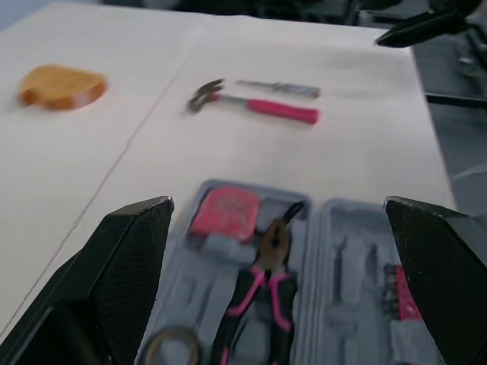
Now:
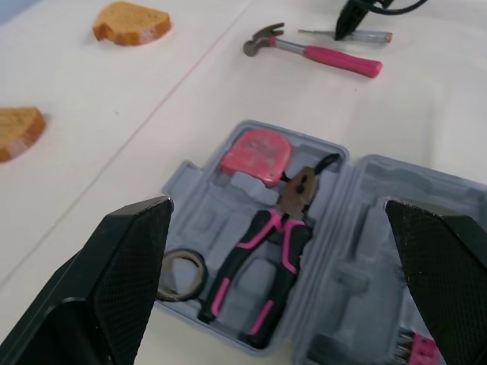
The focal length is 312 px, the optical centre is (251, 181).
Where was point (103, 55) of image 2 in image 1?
[34, 122]
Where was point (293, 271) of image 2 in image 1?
[288, 326]
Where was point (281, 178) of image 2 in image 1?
[255, 234]
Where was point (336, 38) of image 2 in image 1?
[273, 90]
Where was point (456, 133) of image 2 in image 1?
[393, 168]
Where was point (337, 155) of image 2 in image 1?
[302, 202]
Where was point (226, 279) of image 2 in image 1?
[225, 348]
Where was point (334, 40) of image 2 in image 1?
[272, 93]
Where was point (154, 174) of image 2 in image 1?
hidden
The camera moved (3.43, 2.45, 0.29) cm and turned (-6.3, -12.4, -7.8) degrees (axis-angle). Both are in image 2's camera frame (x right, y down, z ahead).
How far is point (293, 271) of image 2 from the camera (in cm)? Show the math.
Same point in image 1: (288, 326)
Lens distortion: small
Corrected for the turn = (288, 326) rotated by (6.3, 12.4, 7.8) degrees = (338, 299)
Disparity in x = 338 - 293 = 45 px
Pixels from centre = 338 - 251 = 87 px
Depth = (focal length * move right - pixels from centre * move ahead) / disparity = (312 * 3.43 - 87 * 0.29) / 45 = (1070.16 - 25.23) / 45 = 1044.93 / 45 = 23.2 cm
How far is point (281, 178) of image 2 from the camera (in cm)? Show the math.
Same point in image 1: (255, 234)
Lens distortion: small
Corrected for the turn = (255, 234) rotated by (6.3, 12.4, 7.8) degrees = (318, 205)
Disparity in x = 318 - 281 = 37 px
Pixels from centre = 318 - 251 = 67 px
Depth = (focal length * move right - pixels from centre * move ahead) / disparity = (312 * 3.43 - 67 * 0.29) / 37 = (1070.16 - 19.43) / 37 = 1050.73 / 37 = 28.4 cm
